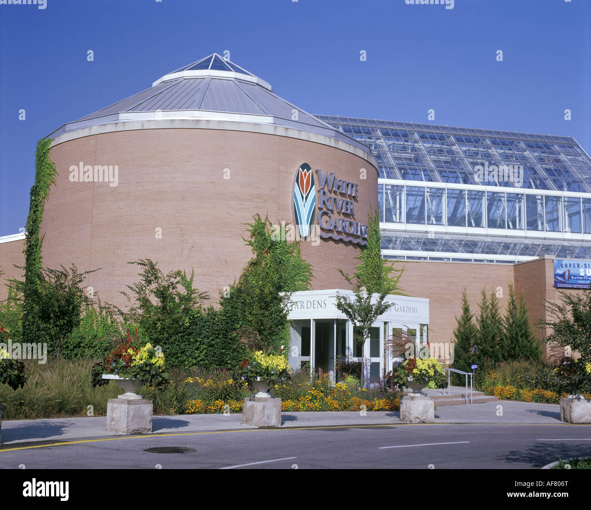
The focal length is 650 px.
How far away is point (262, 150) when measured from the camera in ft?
98.2

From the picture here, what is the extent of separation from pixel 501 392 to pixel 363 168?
43.5 ft

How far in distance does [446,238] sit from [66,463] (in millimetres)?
36721

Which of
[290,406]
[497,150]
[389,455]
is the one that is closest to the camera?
[389,455]

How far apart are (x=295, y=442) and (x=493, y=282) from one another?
2650cm

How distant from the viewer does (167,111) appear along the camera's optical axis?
30281mm

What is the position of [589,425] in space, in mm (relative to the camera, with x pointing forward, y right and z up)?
(21156, 9650, -5574)

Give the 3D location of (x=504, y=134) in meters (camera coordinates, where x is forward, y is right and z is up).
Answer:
(56.81, 18.39, 10.57)

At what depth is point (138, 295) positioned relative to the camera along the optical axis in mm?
27781

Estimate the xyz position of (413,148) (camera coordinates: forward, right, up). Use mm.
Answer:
(51281, 9374, 8453)

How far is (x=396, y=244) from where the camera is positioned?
140 ft

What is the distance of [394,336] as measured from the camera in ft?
89.4

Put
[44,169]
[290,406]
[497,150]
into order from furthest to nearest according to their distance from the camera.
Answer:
1. [497,150]
2. [44,169]
3. [290,406]

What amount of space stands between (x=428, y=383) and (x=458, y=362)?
15.9m

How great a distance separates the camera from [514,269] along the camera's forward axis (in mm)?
38219

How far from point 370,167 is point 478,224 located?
14383 millimetres

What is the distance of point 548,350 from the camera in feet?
111

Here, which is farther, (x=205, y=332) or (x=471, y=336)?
(x=471, y=336)

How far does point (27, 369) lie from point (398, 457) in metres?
13.1

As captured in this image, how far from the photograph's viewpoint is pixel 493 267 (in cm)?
3812

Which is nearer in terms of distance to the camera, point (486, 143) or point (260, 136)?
point (260, 136)

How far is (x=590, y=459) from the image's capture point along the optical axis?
1116 centimetres

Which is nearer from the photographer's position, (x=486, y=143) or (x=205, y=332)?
(x=205, y=332)
